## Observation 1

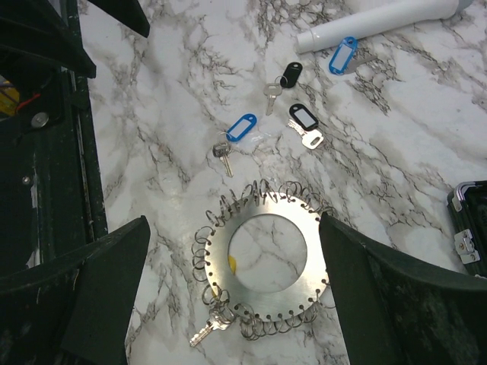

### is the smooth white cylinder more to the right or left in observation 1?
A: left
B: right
B: right

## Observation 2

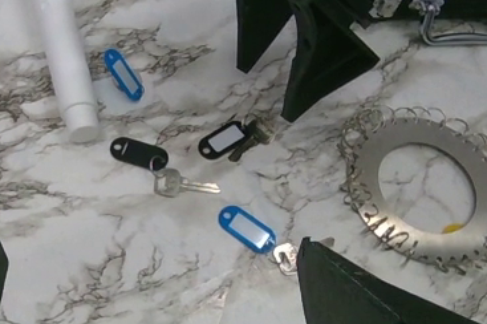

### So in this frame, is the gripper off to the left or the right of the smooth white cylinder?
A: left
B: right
B: right

